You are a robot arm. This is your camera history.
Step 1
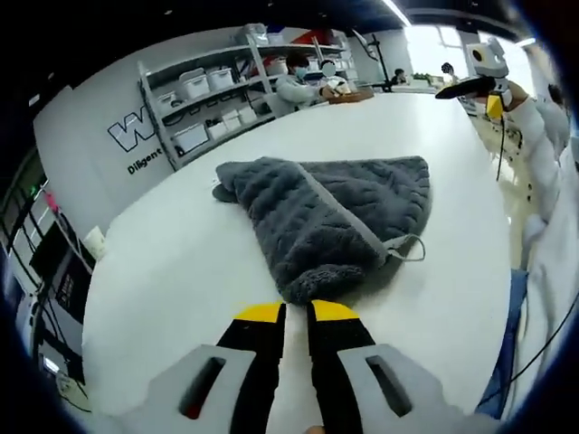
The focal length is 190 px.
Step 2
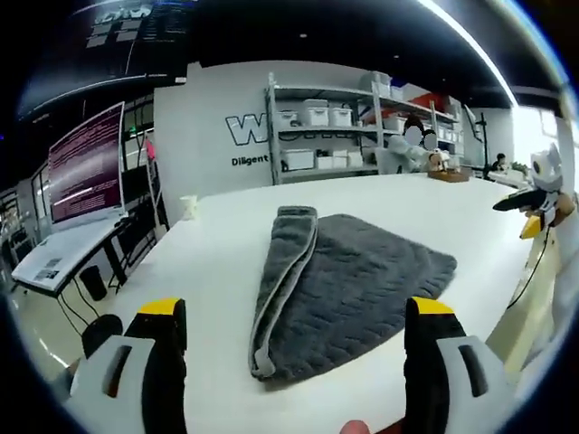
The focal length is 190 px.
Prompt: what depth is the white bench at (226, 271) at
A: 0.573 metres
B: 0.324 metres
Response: B

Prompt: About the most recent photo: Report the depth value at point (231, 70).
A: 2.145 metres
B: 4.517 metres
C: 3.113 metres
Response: A

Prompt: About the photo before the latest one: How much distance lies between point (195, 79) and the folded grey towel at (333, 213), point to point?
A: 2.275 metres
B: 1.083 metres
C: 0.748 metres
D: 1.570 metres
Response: A

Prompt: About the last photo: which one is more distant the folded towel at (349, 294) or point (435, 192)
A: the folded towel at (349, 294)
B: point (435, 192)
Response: B

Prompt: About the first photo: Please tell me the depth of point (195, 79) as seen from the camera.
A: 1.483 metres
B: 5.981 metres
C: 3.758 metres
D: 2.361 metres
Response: A

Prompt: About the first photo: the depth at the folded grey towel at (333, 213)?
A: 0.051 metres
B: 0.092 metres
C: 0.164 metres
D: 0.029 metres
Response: C

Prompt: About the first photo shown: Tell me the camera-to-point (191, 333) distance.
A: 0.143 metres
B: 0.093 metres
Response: A

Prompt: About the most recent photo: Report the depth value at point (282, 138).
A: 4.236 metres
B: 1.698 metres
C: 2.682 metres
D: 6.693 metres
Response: C

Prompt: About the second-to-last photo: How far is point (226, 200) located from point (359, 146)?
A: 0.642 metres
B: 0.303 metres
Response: B

